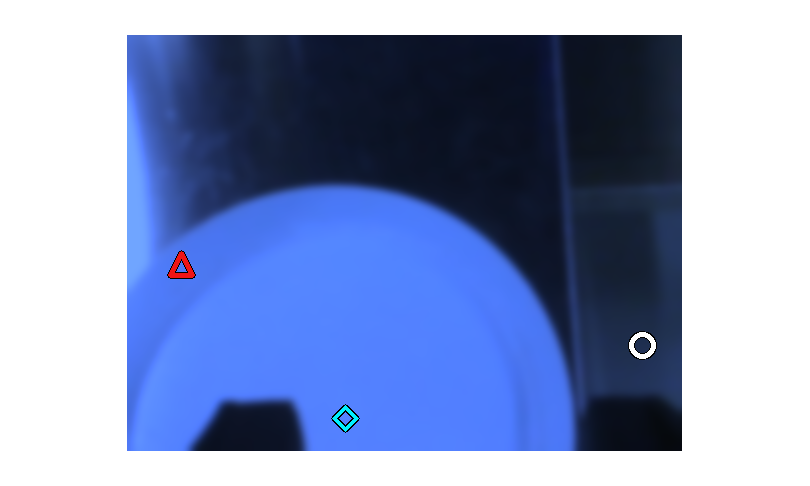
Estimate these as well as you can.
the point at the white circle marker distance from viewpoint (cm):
102
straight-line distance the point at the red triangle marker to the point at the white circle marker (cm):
87
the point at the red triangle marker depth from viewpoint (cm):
28
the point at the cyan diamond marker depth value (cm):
26
